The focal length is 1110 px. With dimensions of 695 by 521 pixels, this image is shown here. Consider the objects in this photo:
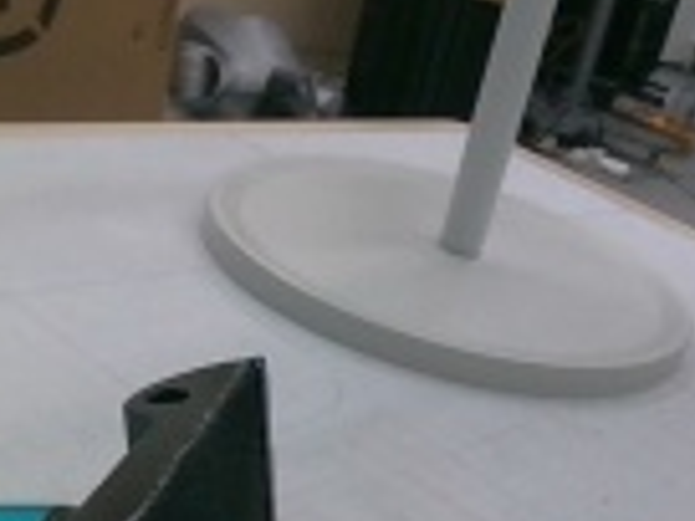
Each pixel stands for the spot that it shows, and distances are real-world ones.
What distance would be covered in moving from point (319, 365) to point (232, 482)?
27.4 centimetres

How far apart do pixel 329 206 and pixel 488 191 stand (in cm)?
7.0

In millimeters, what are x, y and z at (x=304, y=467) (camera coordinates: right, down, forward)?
(-11, 58, 309)

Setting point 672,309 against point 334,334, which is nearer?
point 334,334

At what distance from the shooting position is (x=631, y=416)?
387mm

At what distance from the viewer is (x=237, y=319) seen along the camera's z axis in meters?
0.388

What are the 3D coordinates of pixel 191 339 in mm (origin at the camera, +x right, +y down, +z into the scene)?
(-49, 26, 366)

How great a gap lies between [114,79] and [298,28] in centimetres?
144.2

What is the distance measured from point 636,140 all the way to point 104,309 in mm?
3507

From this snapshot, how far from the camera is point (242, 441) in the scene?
0.335ft

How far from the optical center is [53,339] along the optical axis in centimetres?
34.6

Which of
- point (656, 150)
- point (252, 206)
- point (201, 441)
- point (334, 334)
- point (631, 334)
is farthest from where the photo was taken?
point (656, 150)

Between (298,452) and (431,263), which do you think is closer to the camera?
(298,452)

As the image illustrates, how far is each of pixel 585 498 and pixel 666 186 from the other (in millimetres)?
3120

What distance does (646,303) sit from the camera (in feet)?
1.538

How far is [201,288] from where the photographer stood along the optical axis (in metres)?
0.405

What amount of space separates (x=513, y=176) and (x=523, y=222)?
12.5 cm

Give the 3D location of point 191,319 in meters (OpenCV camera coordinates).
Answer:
(-0.050, 0.020, 0.380)

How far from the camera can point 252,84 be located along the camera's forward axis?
2562 mm

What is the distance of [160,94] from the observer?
215.5 centimetres

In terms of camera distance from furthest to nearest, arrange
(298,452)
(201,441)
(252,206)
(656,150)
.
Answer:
(656,150) > (252,206) > (298,452) > (201,441)

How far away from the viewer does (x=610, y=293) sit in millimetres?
467

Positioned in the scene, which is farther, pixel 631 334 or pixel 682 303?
pixel 682 303
